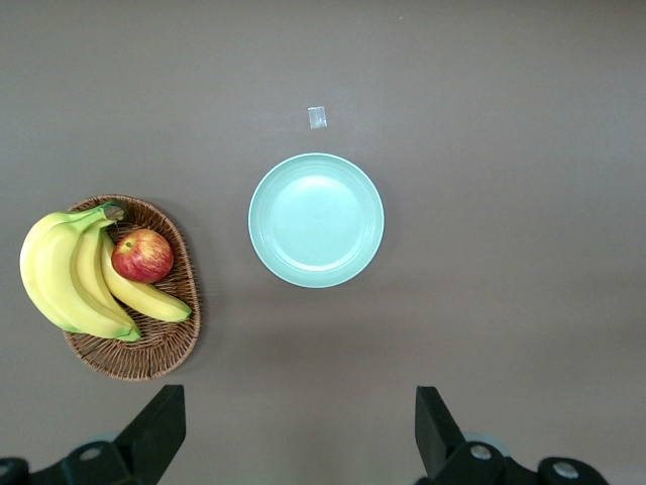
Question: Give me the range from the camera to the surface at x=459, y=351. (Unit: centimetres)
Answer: 63.2 centimetres

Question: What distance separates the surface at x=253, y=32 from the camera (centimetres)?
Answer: 56.0 centimetres

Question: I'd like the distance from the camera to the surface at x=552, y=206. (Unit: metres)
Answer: 0.607 metres

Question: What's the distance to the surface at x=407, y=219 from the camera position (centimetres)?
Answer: 60.2 centimetres

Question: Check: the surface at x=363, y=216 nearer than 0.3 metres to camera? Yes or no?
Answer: no

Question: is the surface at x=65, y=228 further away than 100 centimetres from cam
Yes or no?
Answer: no

